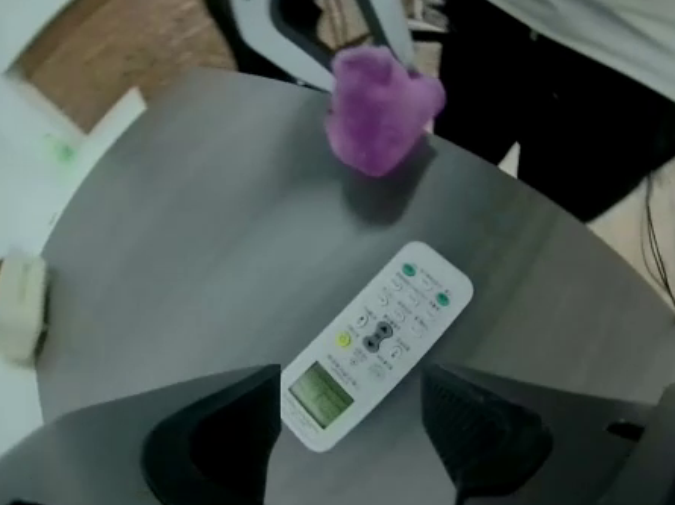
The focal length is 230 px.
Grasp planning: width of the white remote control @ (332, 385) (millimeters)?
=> 48 mm
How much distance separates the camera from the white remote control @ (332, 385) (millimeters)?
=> 116 mm
